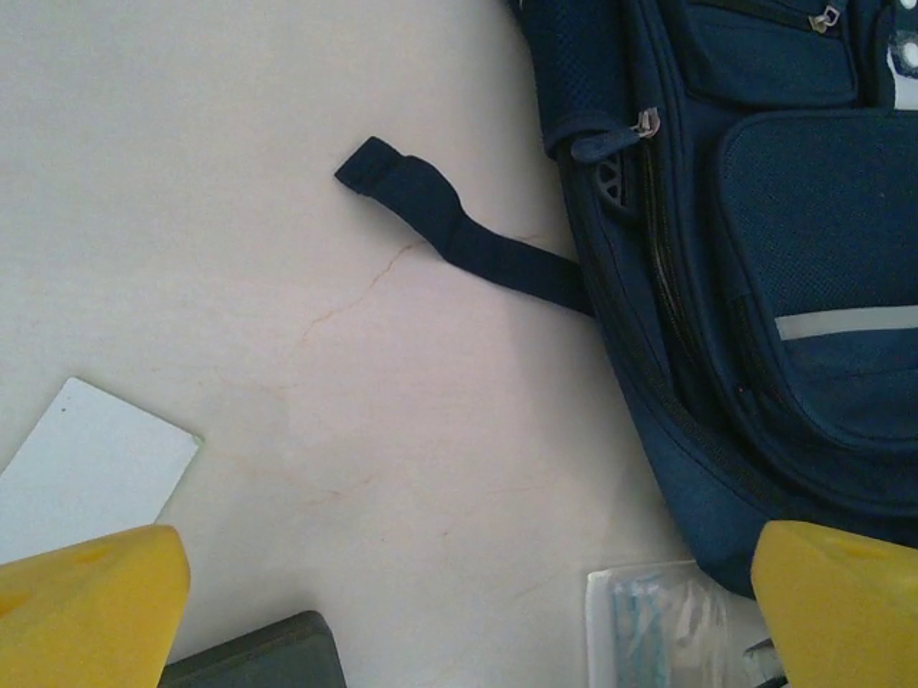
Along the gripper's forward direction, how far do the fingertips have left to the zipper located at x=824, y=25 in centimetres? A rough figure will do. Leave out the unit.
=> 25
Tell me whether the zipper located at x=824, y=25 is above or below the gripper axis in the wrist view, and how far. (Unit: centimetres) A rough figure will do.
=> up: 9
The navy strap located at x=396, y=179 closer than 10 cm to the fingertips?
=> nope
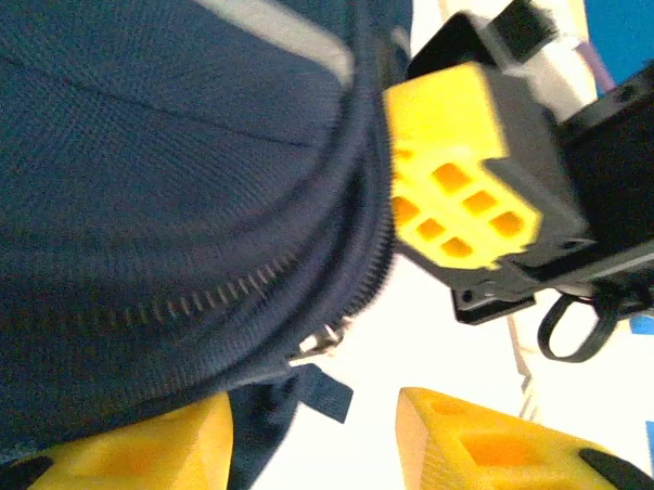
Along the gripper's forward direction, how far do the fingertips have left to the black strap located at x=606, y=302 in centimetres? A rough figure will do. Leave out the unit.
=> 6
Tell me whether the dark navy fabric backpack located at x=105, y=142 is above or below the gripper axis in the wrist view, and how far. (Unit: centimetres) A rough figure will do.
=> up: 6
